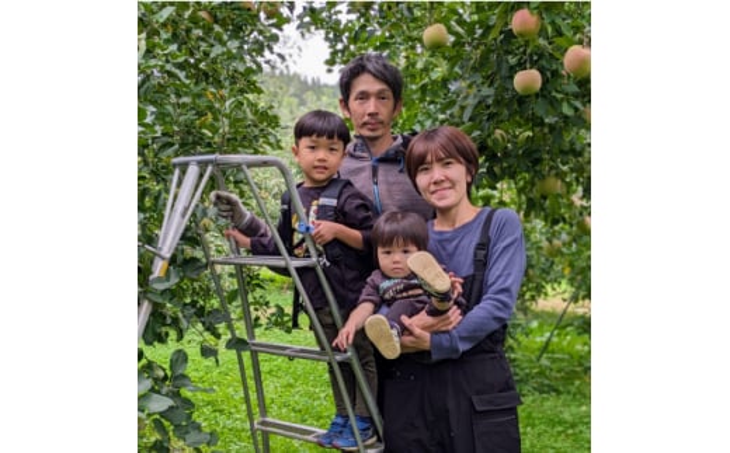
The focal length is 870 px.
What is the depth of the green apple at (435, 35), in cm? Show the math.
Endpoints: (422, 36), (449, 36)
Real size ≈ 9.1 cm
Size in the image = 449 - 422 = 27 px
Distance from the camera = focal length · real size / size in the image = 870 · 9.1 / 27 = 293.2 cm
